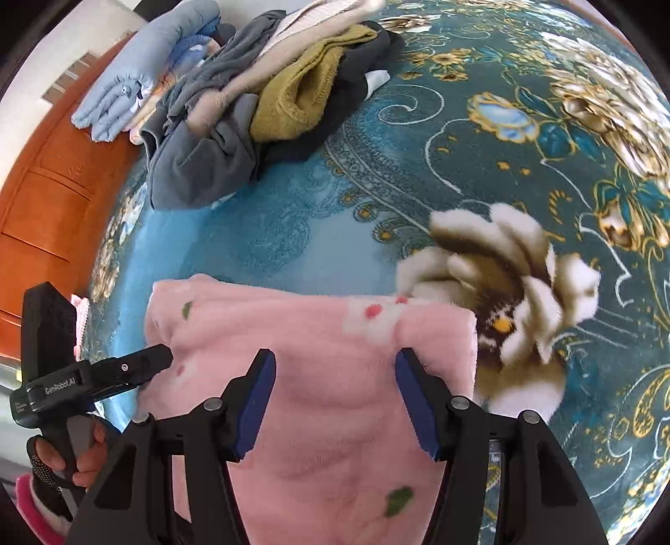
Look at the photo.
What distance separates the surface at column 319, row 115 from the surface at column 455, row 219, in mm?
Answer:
162
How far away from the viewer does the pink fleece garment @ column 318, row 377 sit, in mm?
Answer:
133
